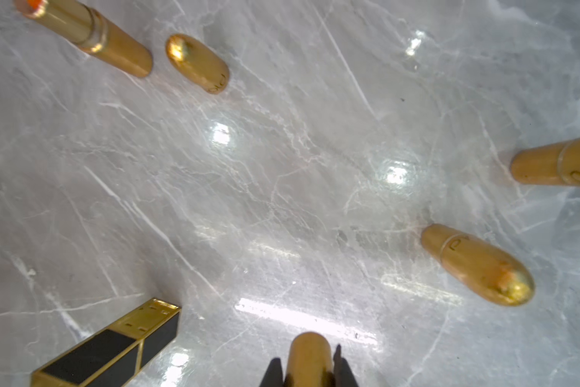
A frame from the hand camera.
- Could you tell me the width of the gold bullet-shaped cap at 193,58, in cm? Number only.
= 2
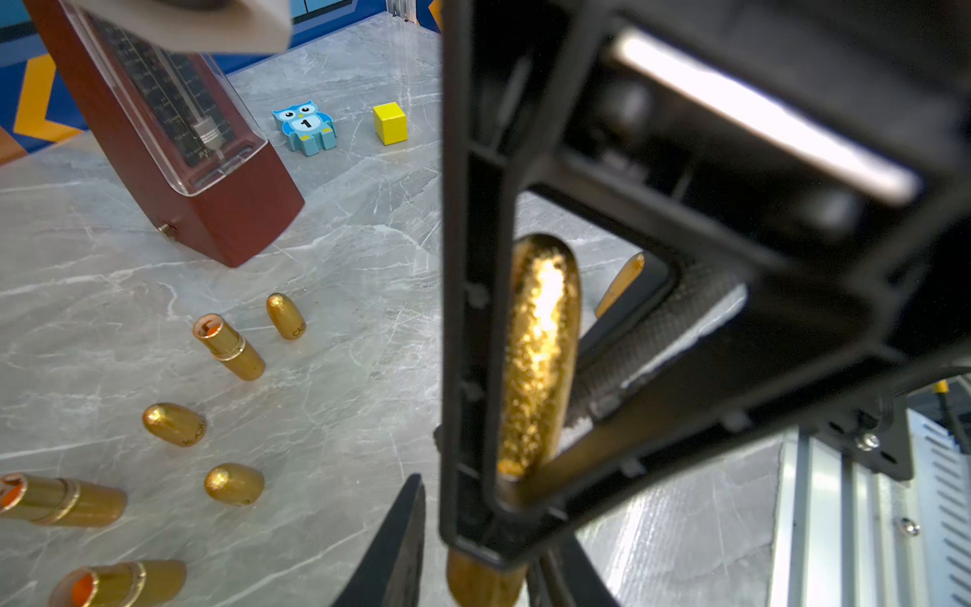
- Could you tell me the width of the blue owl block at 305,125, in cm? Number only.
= 5
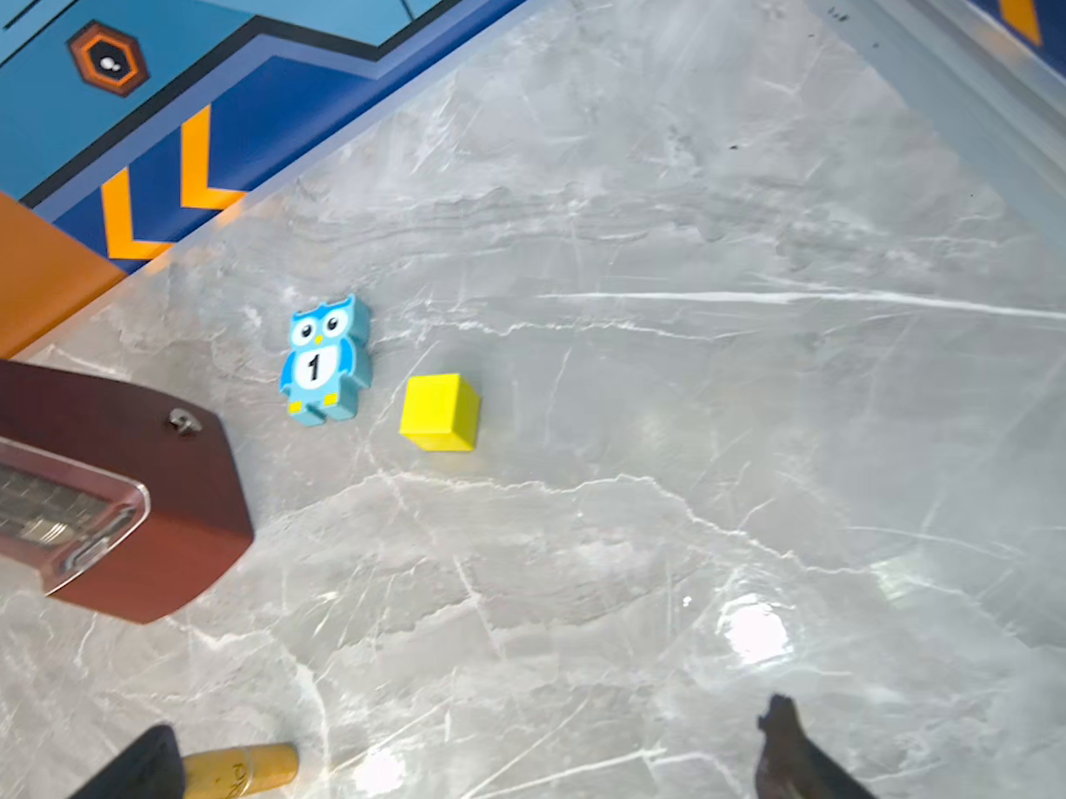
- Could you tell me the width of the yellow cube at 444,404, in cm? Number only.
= 4
